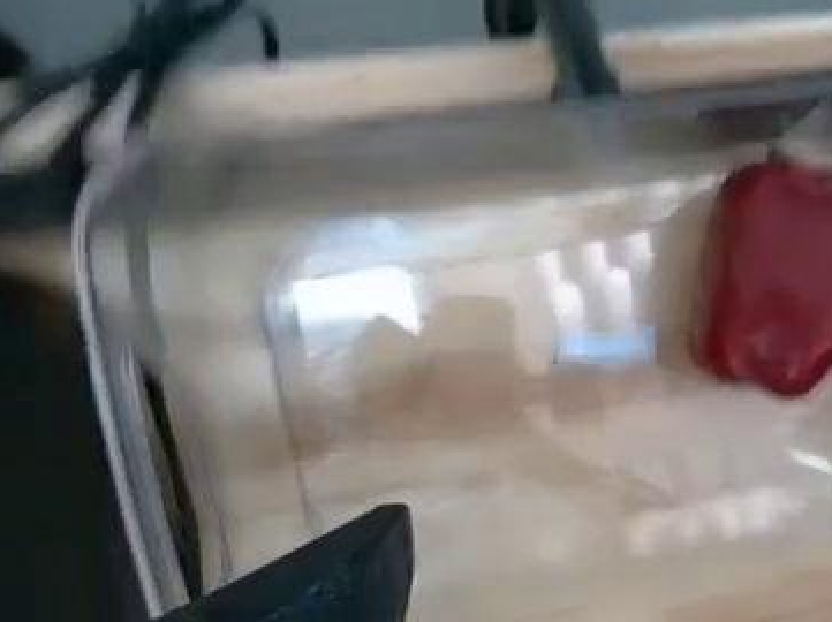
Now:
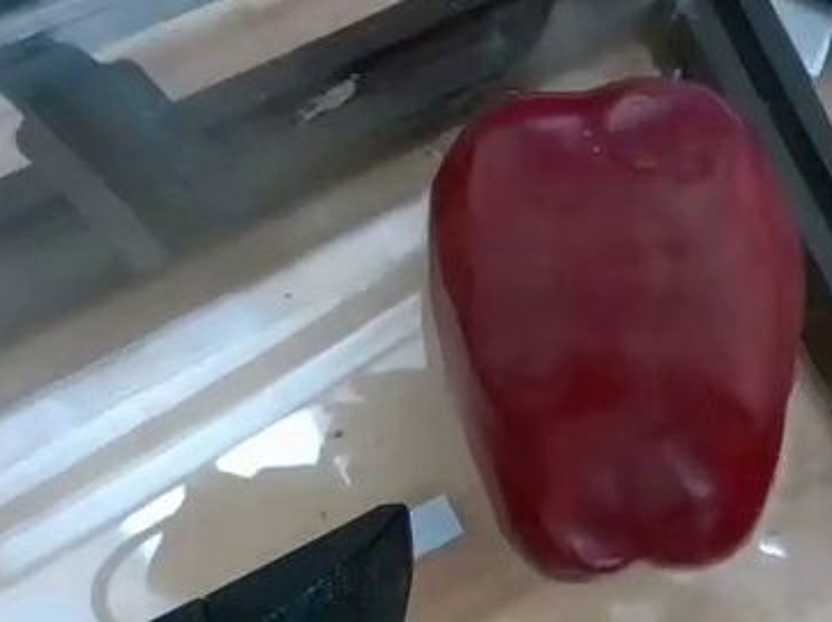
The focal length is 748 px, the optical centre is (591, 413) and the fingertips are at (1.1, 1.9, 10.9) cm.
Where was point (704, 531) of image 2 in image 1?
[789, 378]
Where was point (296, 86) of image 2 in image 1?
[678, 110]
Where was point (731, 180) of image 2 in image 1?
out of view
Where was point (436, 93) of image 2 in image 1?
[737, 131]
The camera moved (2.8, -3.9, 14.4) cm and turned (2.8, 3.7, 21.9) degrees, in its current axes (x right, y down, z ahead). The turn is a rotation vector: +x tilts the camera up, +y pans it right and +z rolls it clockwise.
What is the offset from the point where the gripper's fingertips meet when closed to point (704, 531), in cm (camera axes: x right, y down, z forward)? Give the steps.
Same point in image 1: (789, 378)
Lens distortion: small
With the camera's turn undone = (789, 378) rotated by (-2.8, -3.7, -21.9) degrees = (719, 353)
Disparity in y = 353 - 531 = -178 px
Pixels from centre = 353 - 413 = -60 px
Depth = (focal length × move down - pixels from centre × move ahead) / disparity = (748 × (-3.9) - (-60) × 14.4) / (-178) = (-2917.2 - (-864)) / (-178) = -2053.2 / (-178) = 11.5 cm
Right of the camera = (x - centre x) × depth / focal length = (704 - 591) × 11.5 / 748 = 1.7 cm
Down from the camera = (y - centre y) × depth / focal length = (531 - 413) × 11.5 / 748 = 1.8 cm
From the fingertips = (right, down, depth) - fingertips = (1.7, 1.8, 11.5) - (1.1, 1.9, 10.9) = (0.6, -0.1, 0.6) cm
Between the fingers? maybe
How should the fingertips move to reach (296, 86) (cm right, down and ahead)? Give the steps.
Same point in image 1: (678, 110)
Lens distortion: small
With the camera's turn undone = (678, 110) rotated by (-2.8, -3.7, -21.9) degrees = (519, 150)
Disparity in x = 519 - 296 = 223 px
Pixels from centre = 519 - 591 = -72 px
Depth = (focal length × move right - pixels from centre × move ahead) / disparity = (748 × 2.8 - (-72) × 14.4) / 223 = (2094.4 - (-1036.8)) / 223 = 3131.2 / 223 = 14.0 cm
Right of the camera = (x - centre x) × depth / focal length = (296 - 591) × 14.0 / 748 = -5.5 cm
Down from the camera = (y - centre y) × depth / focal length = (86 - 413) × 14.0 / 748 = -6.1 cm
From the fingertips = (right, down, depth) - fingertips = (-5.5, -6.1, 14.0) - (1.1, 1.9, 10.9) = (-6.6, -8.0, 3.1) cm
Between the fingers? no
